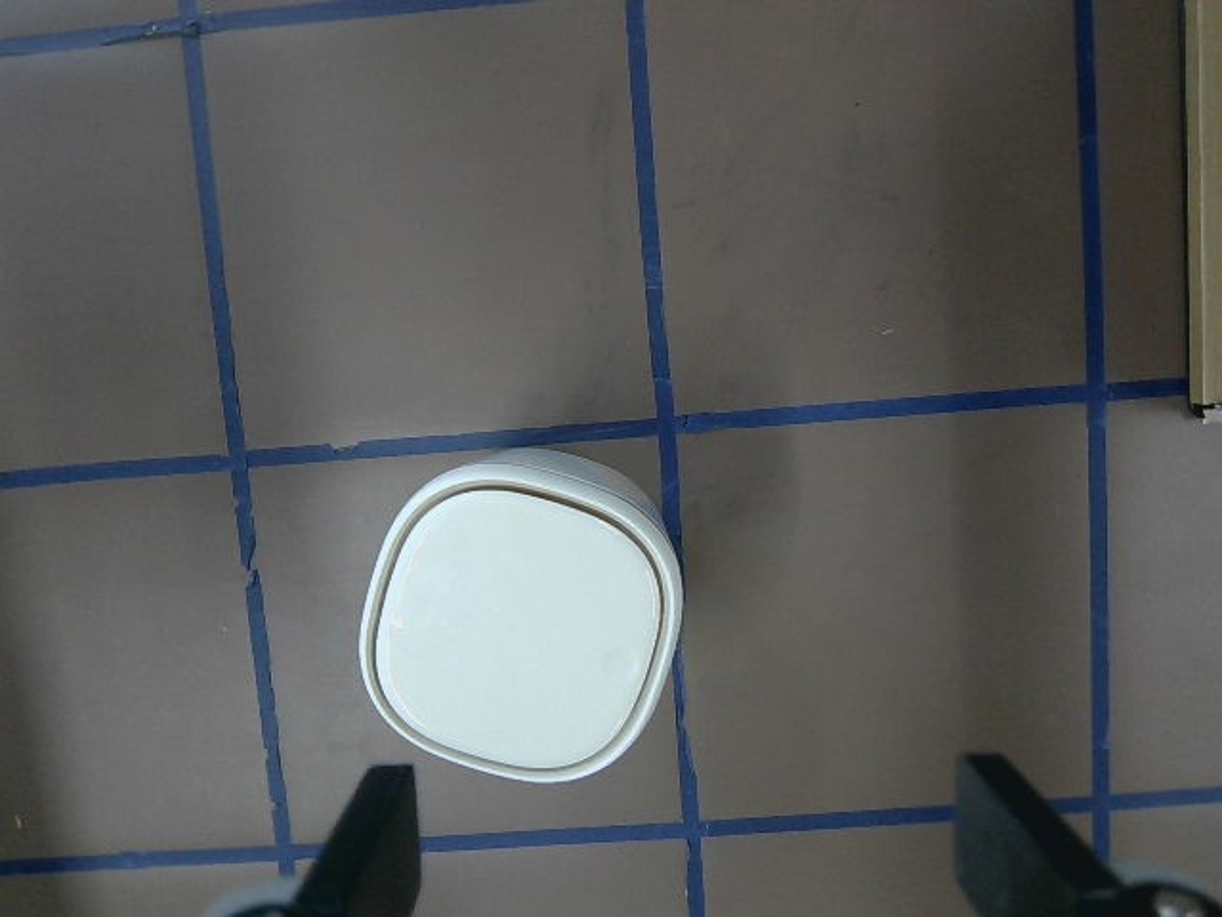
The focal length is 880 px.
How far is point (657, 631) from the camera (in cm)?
36.8
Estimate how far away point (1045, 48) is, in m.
0.46
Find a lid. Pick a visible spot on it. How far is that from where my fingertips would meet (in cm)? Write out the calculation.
Where the fingertips would meet: pixel (682, 784), depth ≈ 16.0 cm
Lid: pixel (520, 610), depth ≈ 36.7 cm
Forward = object depth − fingertip depth = 36.7 − 16.0 = 20.7 cm
Right of the fingertips ≈ -5.3 cm
Down from the fingertips ≈ 0.5 cm
Distance = √(forward² + right² + down²) = √(20.7² + (-5.3)² + 0.5²) = 21.4 cm
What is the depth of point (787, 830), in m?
0.52
